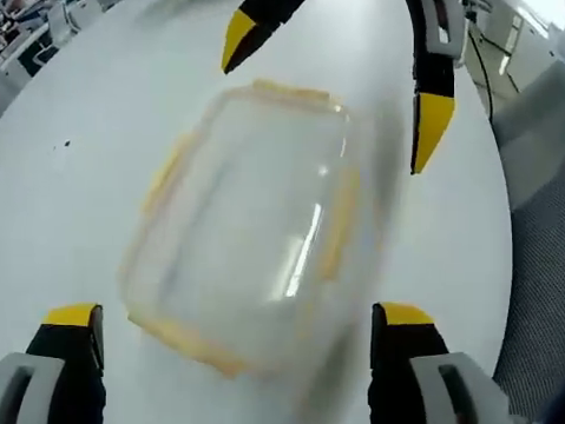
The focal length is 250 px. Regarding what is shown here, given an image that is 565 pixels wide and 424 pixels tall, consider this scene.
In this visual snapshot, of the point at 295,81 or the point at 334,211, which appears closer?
the point at 334,211

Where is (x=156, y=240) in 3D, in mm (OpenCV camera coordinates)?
(-109, 27, 198)

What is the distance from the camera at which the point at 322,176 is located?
21.7 centimetres

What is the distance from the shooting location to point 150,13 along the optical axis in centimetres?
44.8

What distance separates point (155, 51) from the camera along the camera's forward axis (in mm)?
337

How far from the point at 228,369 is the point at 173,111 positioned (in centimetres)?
27.6

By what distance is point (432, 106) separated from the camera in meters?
0.110

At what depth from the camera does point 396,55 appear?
298 millimetres

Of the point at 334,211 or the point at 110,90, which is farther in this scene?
the point at 110,90

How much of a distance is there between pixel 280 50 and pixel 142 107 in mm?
210

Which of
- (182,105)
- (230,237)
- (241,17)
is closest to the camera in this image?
(241,17)

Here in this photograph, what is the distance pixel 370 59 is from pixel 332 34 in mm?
86

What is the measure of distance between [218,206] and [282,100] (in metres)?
0.140

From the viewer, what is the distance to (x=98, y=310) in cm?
8.1

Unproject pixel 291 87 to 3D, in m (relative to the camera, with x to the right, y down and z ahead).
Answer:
(0.014, -0.143, 0.266)

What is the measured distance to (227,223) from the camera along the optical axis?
203 mm

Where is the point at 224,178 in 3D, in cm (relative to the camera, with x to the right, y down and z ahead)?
(-5.2, -3.0, 22.0)

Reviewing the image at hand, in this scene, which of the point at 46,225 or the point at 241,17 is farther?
the point at 46,225

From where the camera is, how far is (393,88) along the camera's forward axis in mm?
264

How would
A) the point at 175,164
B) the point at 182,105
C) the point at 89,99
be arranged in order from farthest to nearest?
the point at 89,99
the point at 182,105
the point at 175,164

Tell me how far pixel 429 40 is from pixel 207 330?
0.777ft

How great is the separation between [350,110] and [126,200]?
0.254 metres

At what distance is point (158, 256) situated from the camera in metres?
0.193
